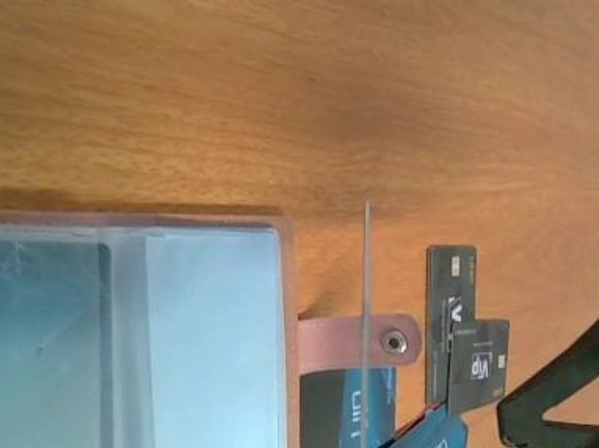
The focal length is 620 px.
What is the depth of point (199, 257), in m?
0.191
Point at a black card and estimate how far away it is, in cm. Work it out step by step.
Position in the image: (477, 376)
Edge pixels: (475, 406), (481, 320)
Apparent size = √((481 - 475)² + (406 - 320)²) = 86 px
Physical size ≈ 5.3 cm
Depth = focal length · physical size / apparent size = 620 · 5.3 / 86 = 38.2 cm
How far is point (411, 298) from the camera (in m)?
0.313
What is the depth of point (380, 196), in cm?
28.5
